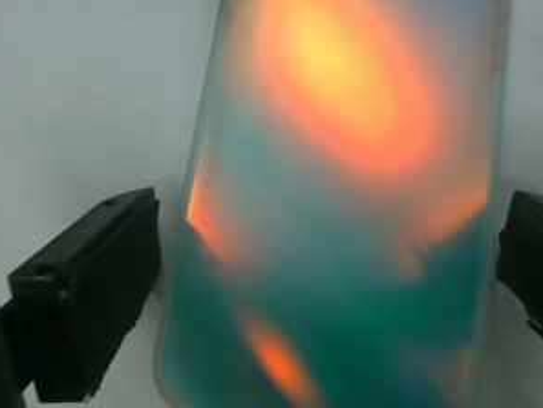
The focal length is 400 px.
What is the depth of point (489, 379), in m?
0.10
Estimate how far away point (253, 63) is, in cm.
10.9
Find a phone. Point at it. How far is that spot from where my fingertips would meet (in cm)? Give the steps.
Where the fingertips would meet: at (319, 210), depth ≈ 11.2 cm
Phone: at (339, 196), depth ≈ 10.4 cm
Ahead = object depth − fingertip depth = 10.4 − 11.2 = -0.8 cm
Right of the fingertips ≈ 0.5 cm
Down from the fingertips ≈ -0.4 cm
Straight-line distance = √(ahead² + right² + down²) = √((-0.8)² + 0.5² + (-0.4)²) = 1.0 cm
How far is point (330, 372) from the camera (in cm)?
8.7
